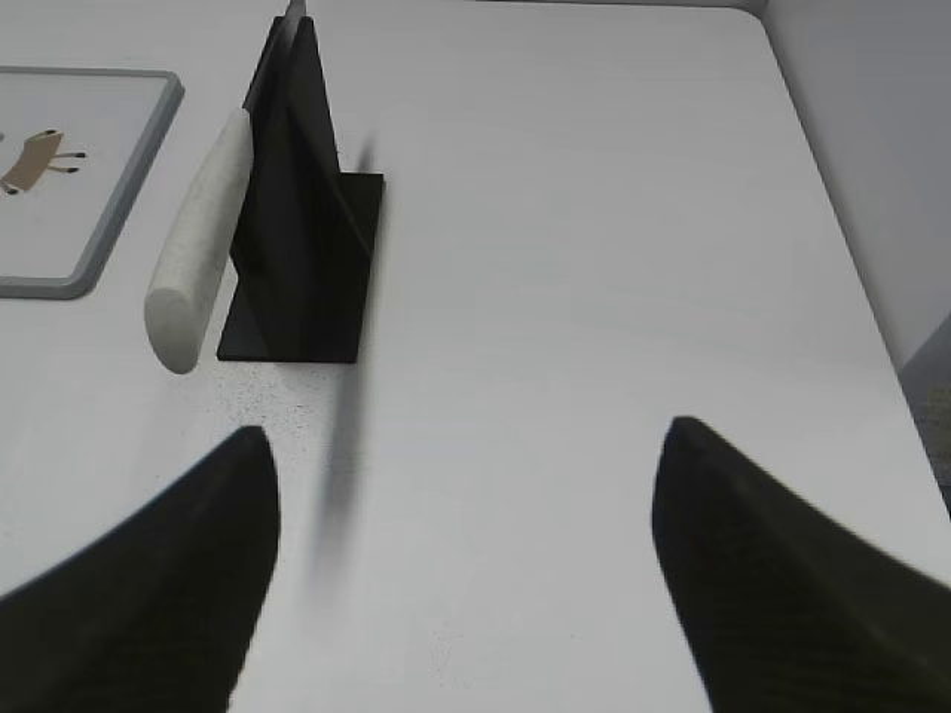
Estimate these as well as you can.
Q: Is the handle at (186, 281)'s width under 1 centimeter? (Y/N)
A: N.
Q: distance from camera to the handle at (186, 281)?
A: It's about 0.257 meters away.
